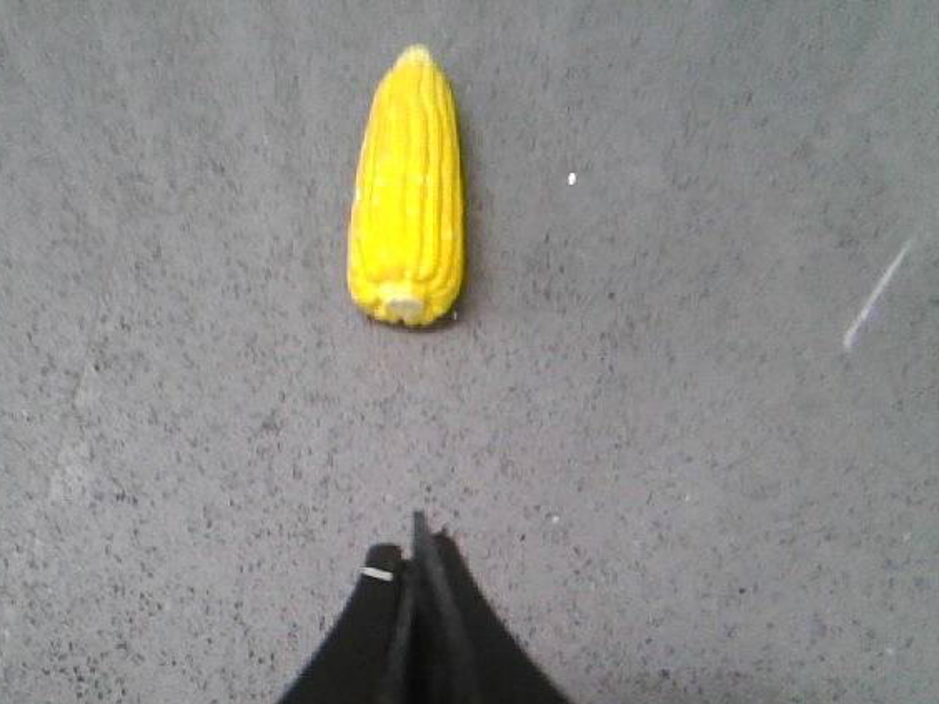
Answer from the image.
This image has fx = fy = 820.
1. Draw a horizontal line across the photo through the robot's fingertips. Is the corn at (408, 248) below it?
No.
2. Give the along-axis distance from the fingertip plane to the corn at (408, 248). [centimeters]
24.5 cm along the approach axis.
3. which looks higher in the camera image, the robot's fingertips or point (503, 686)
In the camera image, the robot's fingertips appear higher than point (503, 686).
